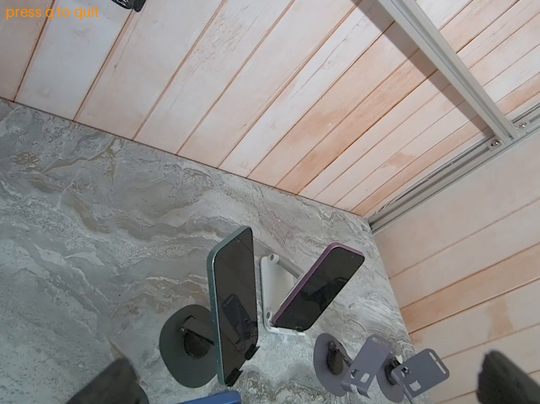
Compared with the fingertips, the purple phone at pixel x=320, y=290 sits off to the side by 2.3 cm to the right.
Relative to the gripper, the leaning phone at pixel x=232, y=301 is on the left.
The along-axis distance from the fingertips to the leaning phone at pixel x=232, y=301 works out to 20.3 cm.
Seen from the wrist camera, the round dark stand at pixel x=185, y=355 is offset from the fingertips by 13.6 cm to the left.
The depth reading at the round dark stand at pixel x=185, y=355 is 40.1 cm.
